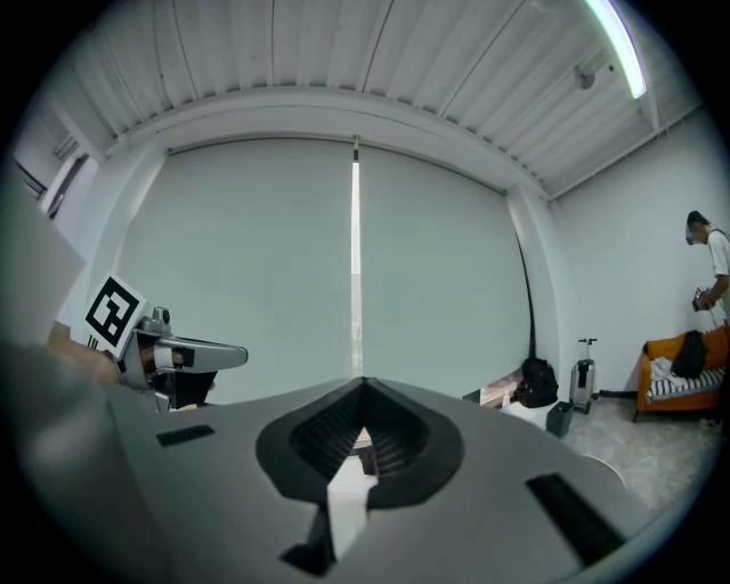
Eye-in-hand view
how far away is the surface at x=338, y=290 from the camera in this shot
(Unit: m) The surface at x=338, y=290 has a depth from the camera of 0.84 metres.
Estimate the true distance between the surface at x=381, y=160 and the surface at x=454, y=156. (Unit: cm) distance from the surface at x=381, y=160 to the surface at x=454, y=156 is roughly 77 centimetres
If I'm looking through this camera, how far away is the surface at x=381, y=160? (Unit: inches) The z-distance from the camera to the surface at x=381, y=160 is 43 inches.
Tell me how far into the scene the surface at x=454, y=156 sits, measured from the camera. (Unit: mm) Looking through the camera, the surface at x=454, y=156 is about 1241 millimetres away.
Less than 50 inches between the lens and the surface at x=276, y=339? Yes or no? Yes
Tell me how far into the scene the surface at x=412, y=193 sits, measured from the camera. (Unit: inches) Looking through the camera, the surface at x=412, y=193 is about 43 inches away.
